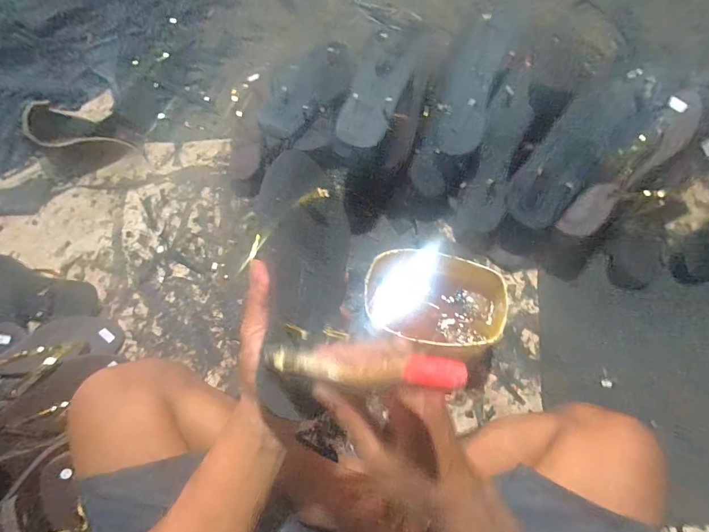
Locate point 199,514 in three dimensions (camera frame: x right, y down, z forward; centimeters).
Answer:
(-12.1, 19.4, 29.8)

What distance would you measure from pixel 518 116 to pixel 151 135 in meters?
0.73

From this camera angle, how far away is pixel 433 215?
66.0 cm

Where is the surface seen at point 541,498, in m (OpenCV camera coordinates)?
(0.184, 0.230, 0.375)

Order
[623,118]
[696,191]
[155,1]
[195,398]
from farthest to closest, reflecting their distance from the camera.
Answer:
[155,1], [696,191], [623,118], [195,398]

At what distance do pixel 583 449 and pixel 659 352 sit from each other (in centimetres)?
28.2

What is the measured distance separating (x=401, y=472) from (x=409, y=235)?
47.0 centimetres

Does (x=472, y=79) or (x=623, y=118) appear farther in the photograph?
(x=472, y=79)

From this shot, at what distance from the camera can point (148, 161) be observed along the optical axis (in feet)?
2.60

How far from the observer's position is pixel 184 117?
2.788ft

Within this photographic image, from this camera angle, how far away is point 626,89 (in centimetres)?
48.9

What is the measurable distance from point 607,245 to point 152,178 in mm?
846

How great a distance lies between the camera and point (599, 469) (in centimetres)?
38.5

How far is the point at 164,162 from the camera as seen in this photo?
0.79m

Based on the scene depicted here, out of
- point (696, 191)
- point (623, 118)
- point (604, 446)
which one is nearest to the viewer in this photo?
point (604, 446)

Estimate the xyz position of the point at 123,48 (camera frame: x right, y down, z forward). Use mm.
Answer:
(-552, -521, 910)

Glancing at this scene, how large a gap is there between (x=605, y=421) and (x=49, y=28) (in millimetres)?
1345

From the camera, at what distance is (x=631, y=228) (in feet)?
1.94

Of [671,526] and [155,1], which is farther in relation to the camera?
[155,1]

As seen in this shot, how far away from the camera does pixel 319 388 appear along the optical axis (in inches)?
10.55

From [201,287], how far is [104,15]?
2.617 feet

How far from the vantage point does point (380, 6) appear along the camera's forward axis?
0.93 metres

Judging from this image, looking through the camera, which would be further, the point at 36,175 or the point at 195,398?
the point at 36,175
